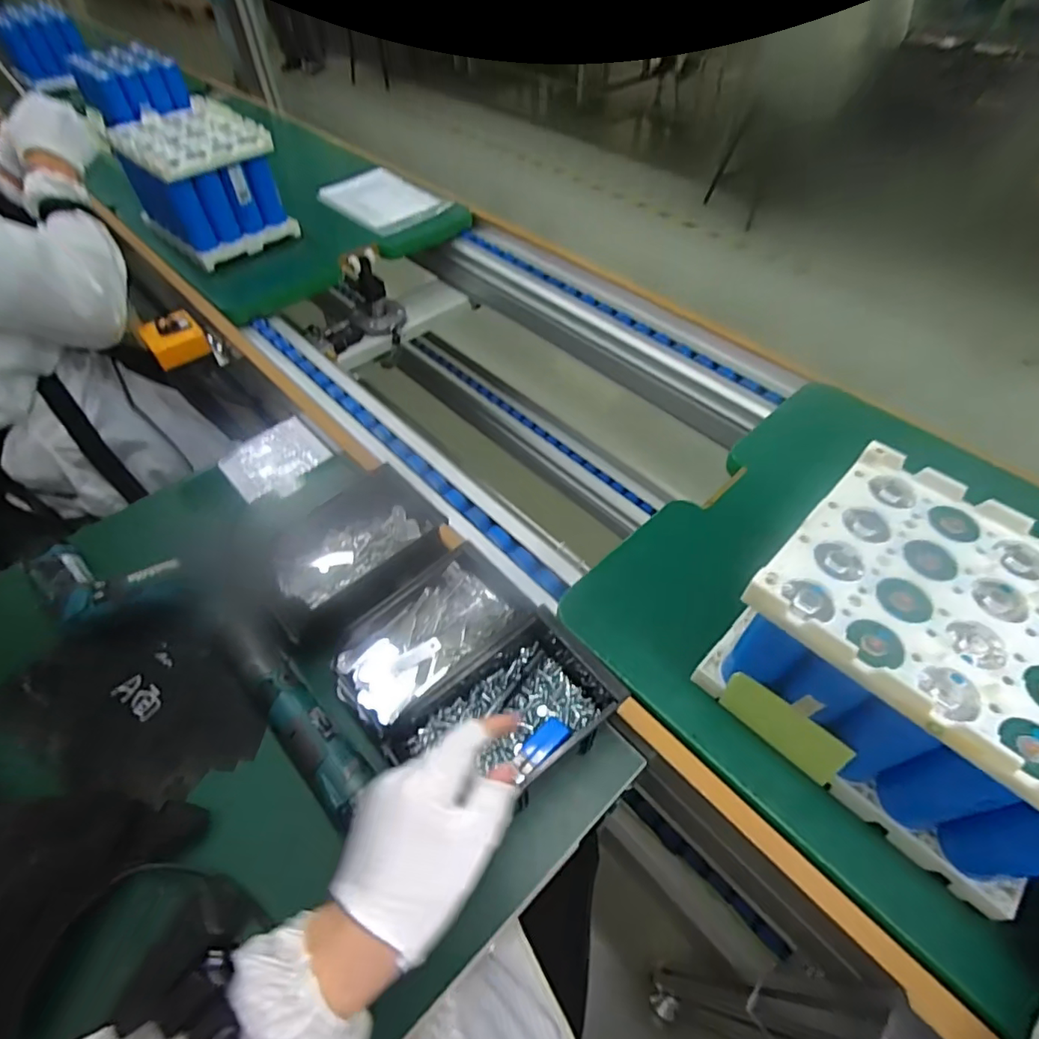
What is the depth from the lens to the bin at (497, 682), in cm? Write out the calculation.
Opposite edges: (394, 762), (566, 628)
Real size across the view ≈ 17.8 cm
Size in the image = √((566 − 394)² + (762 − 628)²) = 218 px
Focal length ≈ 550 px
Distance = focal length × real size / size in the image = 550 × 17.8 / 218 = 44.9 cm
